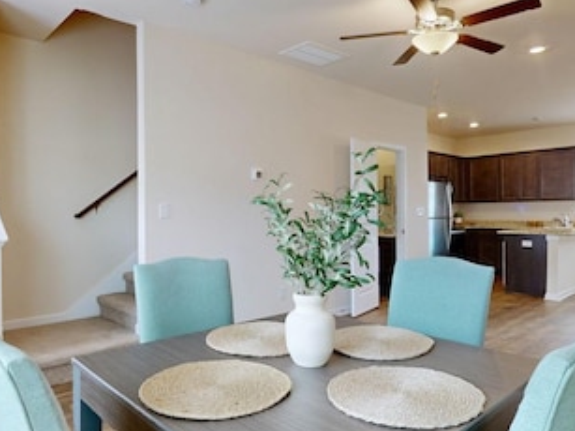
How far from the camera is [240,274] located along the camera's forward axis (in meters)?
4.10

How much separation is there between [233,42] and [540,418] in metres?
3.71

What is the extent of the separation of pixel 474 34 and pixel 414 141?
239 cm

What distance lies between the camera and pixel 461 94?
5.64 meters

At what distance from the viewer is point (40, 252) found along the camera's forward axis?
4.14 metres

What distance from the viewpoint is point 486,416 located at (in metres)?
1.08

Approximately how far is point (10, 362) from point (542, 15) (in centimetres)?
382

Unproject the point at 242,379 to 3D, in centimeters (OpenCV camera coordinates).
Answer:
(-12, 45, 130)

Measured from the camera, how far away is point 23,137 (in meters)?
4.02

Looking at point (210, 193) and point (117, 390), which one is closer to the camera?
point (117, 390)

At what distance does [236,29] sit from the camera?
3.62 meters

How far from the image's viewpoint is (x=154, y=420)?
42.2 inches

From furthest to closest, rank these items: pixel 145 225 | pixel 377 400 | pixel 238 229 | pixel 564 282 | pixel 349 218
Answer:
1. pixel 564 282
2. pixel 238 229
3. pixel 145 225
4. pixel 349 218
5. pixel 377 400

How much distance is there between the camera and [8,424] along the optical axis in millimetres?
803

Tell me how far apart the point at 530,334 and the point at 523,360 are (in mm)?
3329

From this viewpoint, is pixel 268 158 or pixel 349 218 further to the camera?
pixel 268 158

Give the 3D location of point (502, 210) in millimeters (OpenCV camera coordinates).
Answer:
(3846, -84, 8406)

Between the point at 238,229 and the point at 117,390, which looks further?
the point at 238,229

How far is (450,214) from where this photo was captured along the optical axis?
732 cm

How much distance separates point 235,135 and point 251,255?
1062 mm

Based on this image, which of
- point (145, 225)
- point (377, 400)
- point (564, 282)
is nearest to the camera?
point (377, 400)

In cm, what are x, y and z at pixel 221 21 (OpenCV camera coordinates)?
(-48, -143, 348)

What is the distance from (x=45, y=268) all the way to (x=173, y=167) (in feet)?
5.16
